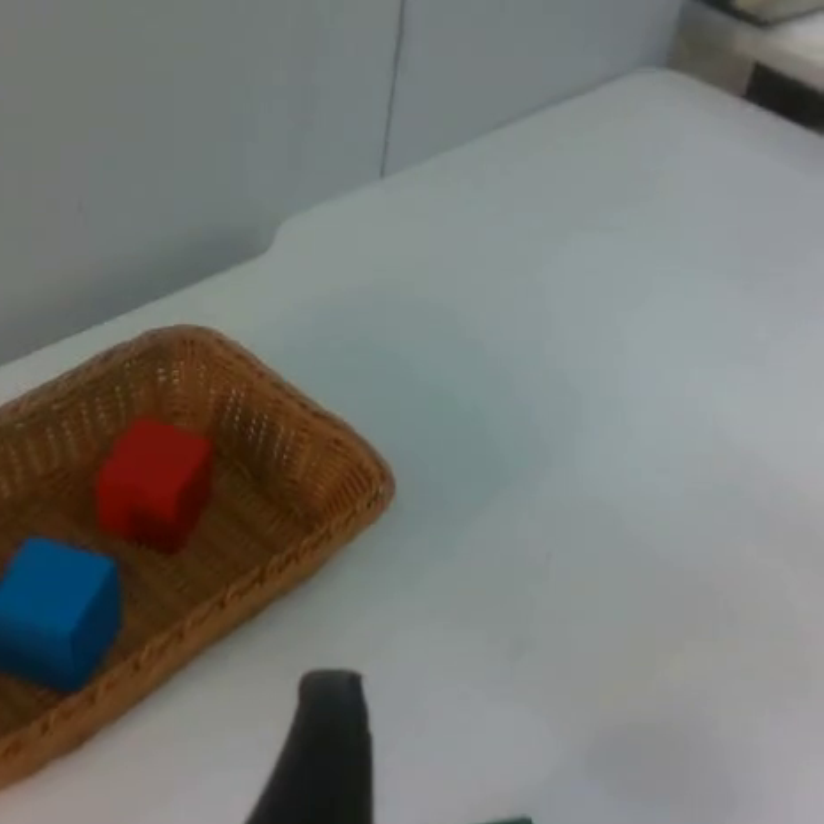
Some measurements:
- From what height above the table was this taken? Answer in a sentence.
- The camera is at 48.0 cm.
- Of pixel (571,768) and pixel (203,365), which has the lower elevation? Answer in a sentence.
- It's pixel (571,768).
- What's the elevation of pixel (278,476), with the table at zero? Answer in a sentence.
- Its height is 2.2 cm.
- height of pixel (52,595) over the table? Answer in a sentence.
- It's 6.4 cm up.
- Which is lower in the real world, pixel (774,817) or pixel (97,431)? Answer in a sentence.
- It's pixel (774,817).
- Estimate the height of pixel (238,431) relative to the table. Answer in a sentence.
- It's 2.9 cm up.
